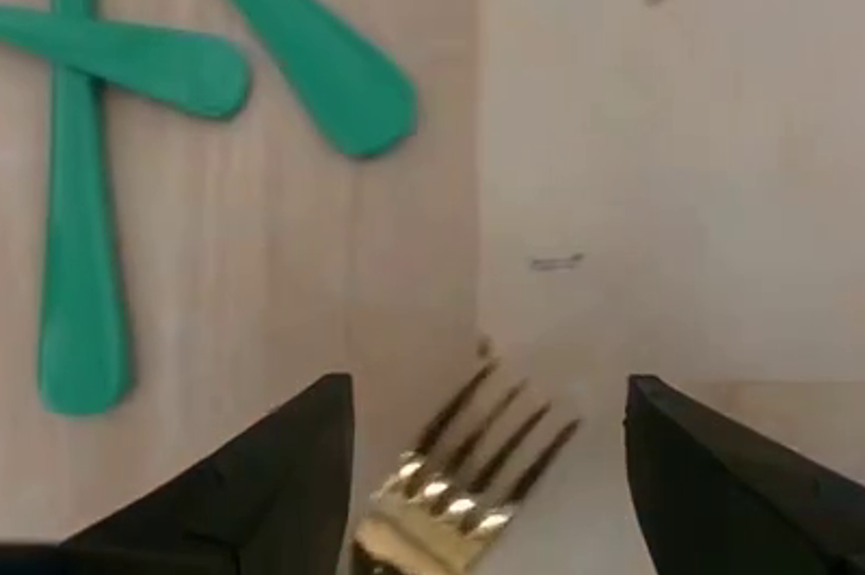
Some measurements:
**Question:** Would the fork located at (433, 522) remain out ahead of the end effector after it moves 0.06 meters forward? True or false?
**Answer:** false

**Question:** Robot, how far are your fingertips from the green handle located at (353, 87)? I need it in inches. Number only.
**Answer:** 3.2

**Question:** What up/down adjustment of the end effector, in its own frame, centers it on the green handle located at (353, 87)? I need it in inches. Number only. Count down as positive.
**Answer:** -1.7

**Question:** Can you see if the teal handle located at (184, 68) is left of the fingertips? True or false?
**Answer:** true

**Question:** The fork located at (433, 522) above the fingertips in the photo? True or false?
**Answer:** false

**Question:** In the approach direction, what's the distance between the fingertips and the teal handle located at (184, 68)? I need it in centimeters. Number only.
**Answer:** 6.9

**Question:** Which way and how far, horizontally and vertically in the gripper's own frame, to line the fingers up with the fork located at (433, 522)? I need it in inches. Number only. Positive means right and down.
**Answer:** [-0.3, 1.7]

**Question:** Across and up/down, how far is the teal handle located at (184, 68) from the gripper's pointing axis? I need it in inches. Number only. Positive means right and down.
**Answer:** [-2.5, -1.8]

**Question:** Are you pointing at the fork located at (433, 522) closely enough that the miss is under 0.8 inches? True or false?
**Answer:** false

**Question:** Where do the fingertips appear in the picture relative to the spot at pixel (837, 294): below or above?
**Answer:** below

